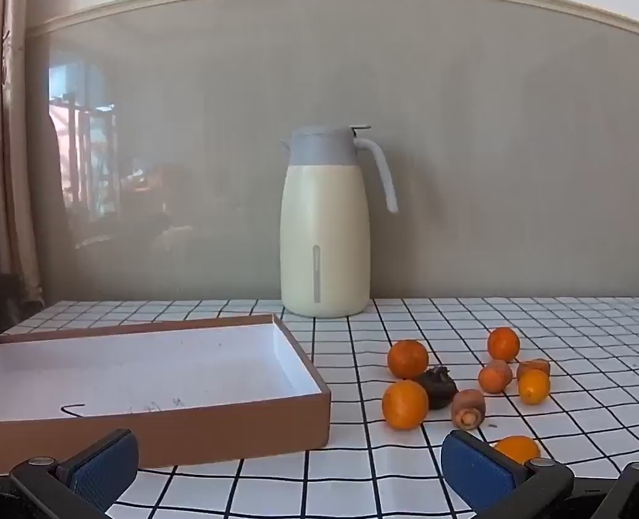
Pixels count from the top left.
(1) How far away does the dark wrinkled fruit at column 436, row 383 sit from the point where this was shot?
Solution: 39.0 centimeters
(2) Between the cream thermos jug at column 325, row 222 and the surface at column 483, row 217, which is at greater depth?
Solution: the surface at column 483, row 217
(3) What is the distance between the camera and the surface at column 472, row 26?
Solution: 72.4 centimeters
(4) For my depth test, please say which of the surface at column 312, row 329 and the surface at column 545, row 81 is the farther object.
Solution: the surface at column 545, row 81
